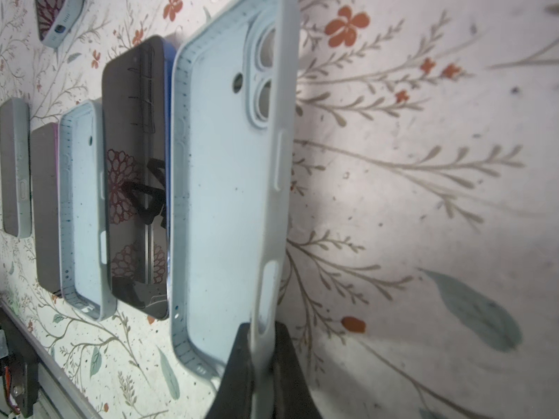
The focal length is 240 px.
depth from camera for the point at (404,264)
7.9 centimetres
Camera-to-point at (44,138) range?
19.7 centimetres
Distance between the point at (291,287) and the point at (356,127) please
6.3 centimetres
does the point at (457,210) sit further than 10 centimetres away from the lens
no
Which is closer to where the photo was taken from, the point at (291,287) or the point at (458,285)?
the point at (458,285)
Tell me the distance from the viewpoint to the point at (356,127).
8.4 centimetres
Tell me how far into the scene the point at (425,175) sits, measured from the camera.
7.6 centimetres
